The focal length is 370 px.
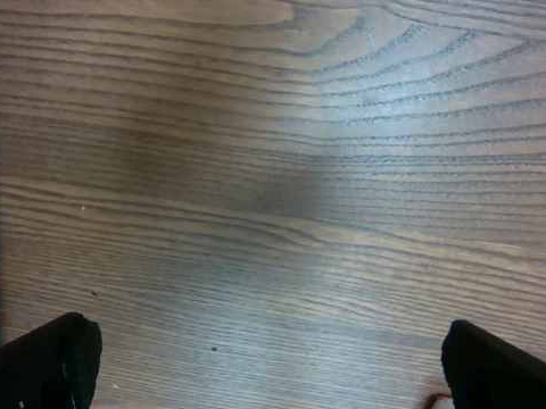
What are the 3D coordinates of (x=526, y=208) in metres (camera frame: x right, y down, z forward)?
(0.158, 0.002, 0.230)

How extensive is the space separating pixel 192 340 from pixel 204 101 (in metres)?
0.163

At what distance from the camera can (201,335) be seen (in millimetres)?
258

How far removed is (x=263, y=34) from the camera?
0.687 ft

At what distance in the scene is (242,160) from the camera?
22.7cm

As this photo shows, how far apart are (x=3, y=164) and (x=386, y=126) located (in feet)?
0.789

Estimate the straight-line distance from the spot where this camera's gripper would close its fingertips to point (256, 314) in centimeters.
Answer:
16.4

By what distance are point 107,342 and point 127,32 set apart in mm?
209

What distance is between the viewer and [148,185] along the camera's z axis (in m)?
0.233

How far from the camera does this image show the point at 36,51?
21.5cm

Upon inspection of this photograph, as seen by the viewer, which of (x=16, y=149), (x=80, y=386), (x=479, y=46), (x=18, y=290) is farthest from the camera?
(x=18, y=290)

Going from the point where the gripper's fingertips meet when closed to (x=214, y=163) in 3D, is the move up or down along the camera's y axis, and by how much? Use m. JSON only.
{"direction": "up", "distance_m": 0.060}

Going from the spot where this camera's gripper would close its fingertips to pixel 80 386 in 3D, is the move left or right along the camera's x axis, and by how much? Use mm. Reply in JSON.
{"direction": "left", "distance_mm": 45}

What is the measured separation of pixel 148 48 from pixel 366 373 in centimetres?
25.8

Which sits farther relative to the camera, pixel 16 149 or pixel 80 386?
pixel 16 149

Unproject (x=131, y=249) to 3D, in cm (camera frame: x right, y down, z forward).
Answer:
(-9.4, 3.0, 24.4)

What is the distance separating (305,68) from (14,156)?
19.0 cm

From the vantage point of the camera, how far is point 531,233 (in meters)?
0.234

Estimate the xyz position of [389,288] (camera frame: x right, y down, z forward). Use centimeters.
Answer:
(7.7, 5.6, 24.6)

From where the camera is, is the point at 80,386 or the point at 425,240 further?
the point at 425,240

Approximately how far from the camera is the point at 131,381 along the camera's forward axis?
0.270 meters

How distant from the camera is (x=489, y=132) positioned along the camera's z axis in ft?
0.719

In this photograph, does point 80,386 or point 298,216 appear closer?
point 80,386

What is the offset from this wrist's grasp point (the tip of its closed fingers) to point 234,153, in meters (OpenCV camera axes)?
(-0.021, -0.065, 0.131)

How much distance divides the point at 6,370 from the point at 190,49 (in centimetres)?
19.0

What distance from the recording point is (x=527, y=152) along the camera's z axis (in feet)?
0.727

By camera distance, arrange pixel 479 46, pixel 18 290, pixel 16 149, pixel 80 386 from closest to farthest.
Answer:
pixel 80 386
pixel 479 46
pixel 16 149
pixel 18 290
